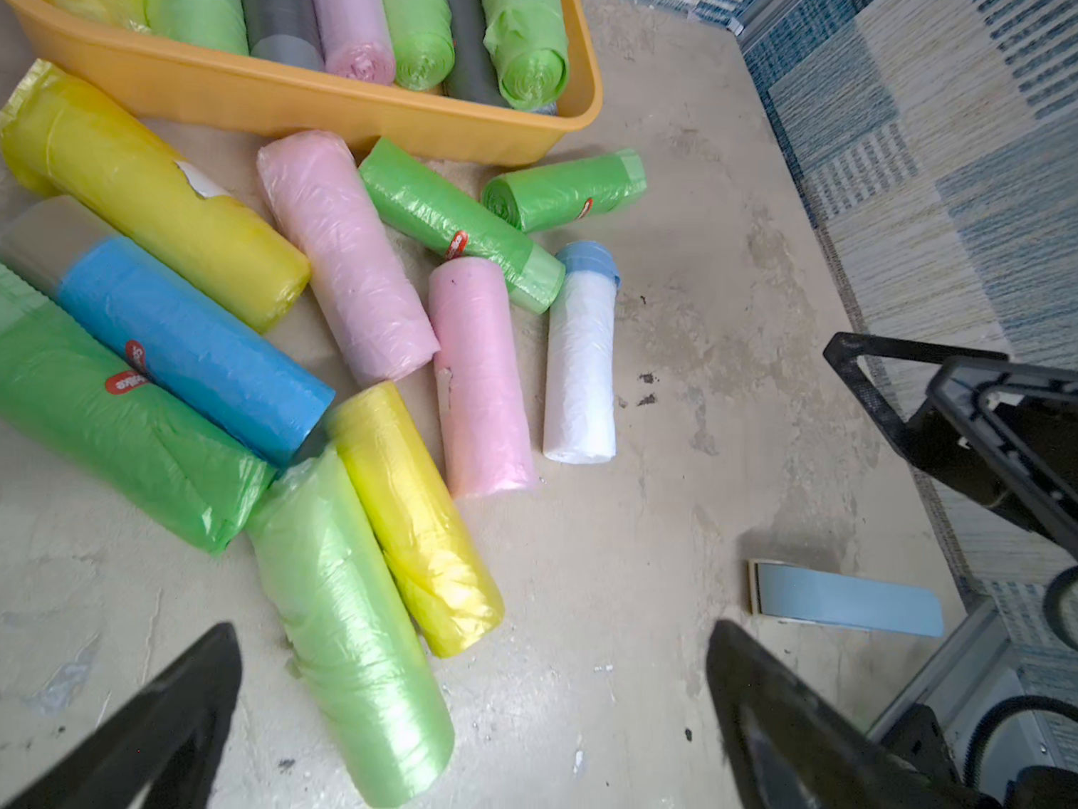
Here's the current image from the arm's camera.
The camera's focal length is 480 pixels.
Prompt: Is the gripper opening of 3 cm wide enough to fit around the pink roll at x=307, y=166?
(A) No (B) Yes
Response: (A)

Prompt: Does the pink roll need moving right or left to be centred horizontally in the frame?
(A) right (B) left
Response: (A)

